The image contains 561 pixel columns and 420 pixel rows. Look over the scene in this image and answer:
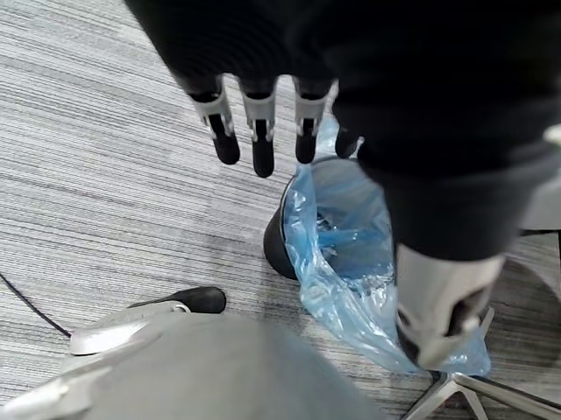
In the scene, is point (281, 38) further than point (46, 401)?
No

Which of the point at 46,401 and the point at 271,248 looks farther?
the point at 271,248

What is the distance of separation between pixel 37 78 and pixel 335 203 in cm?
65.0

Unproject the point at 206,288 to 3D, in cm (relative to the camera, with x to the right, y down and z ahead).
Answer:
(-16.6, 13.9, 52.8)

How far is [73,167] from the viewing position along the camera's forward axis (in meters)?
0.510

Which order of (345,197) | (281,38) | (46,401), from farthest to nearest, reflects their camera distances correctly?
(345,197)
(46,401)
(281,38)

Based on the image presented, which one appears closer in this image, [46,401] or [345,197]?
[46,401]

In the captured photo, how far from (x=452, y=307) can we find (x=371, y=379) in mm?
652

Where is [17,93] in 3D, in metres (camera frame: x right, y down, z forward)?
(-0.535, -0.248, 0.508)

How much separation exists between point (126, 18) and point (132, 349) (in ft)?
2.447

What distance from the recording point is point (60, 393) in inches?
5.07

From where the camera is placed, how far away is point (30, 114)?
50.7 cm

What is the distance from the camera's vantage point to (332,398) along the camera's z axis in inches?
5.39

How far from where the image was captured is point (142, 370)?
13.9 cm

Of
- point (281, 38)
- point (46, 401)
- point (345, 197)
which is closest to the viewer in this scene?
point (281, 38)

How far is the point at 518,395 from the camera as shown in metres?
0.474

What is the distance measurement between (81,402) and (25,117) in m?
0.628

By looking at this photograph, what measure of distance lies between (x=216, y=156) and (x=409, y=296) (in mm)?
580

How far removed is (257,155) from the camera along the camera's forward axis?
169mm

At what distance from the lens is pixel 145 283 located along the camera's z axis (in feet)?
1.657

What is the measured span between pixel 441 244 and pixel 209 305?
0.520 metres

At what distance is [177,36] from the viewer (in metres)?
0.066

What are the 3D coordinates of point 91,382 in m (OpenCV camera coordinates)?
(-0.100, 0.083, 0.132)
